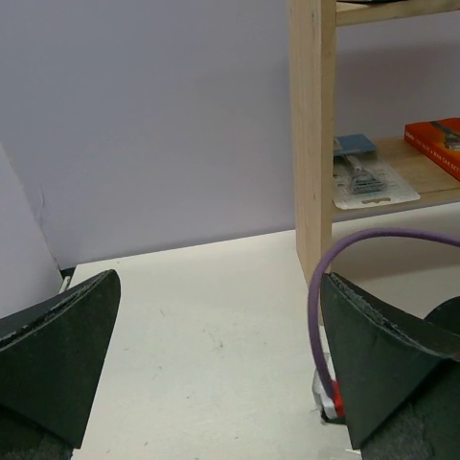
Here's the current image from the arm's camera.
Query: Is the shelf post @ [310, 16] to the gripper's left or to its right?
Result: Right.
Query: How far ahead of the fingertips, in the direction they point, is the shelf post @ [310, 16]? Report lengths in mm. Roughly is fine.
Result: 349 mm.
